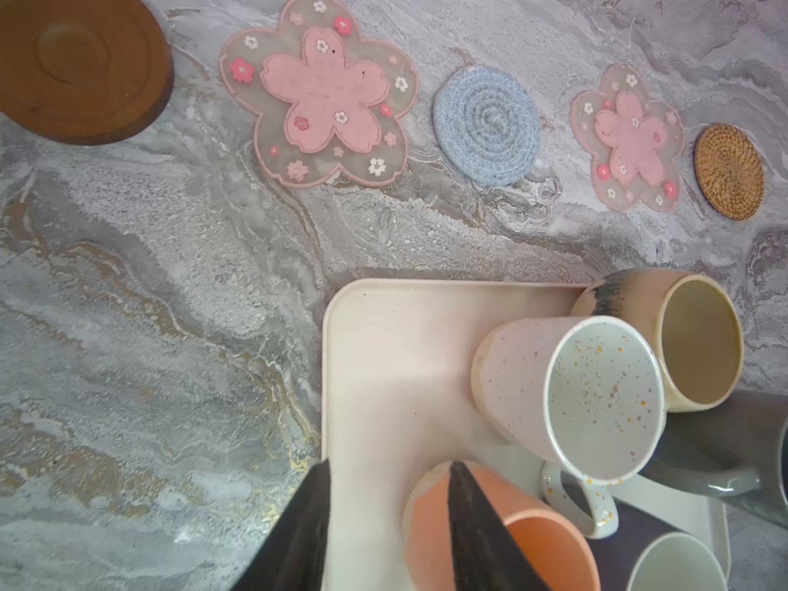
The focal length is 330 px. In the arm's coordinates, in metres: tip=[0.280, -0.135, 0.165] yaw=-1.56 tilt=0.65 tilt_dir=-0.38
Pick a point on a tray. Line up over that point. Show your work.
Tray: pixel (381, 358)
Where the gripper would land: (329, 395)
Offset right in the image ≈ 0.040 m
Offset up in the image ≈ 0.022 m
Image right, in the arm's axes = (cos(yaw), sin(yaw)) = (cos(-1.56), sin(-1.56)) = (0.011, -1.000)
Image up, in the arm's axes = (-sin(yaw), cos(yaw)) = (1.000, 0.011)
Move = offset right * image right + offset up * image up = 0.040 * (0.011, -1.000) + 0.022 * (1.000, 0.011) = (0.022, -0.040) m
Target = tip + move = (0.280, -0.135) + (0.022, -0.040) = (0.302, -0.175) m
Length of the move = sqrt(0.022^2 + (-0.040)^2) = 0.046 m
Already lined up (within 0.02 m)? 0.046 >= 0.02, so no
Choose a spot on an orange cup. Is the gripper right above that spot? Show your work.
Orange cup: pixel (424, 527)
Where the gripper would land: (329, 395)
Offset right in the image ≈ 0.055 m
Offset up in the image ≈ -0.073 m
Image right, in the arm's axes = (cos(yaw), sin(yaw)) = (cos(-1.56), sin(-1.56)) = (0.011, -1.000)
Image up, in the arm's axes = (-sin(yaw), cos(yaw)) = (1.000, 0.011)
Move = offset right * image right + offset up * image up = 0.055 * (0.011, -1.000) + (-0.073) * (1.000, 0.011) = (-0.072, -0.056) m
Target = tip + move = (0.280, -0.135) + (-0.072, -0.056) = (0.208, -0.191) m
Length of the move = sqrt((-0.072)^2 + (-0.056)^2) = 0.091 m
Lined up (within 0.02 m)? 0.091 >= 0.02, so no
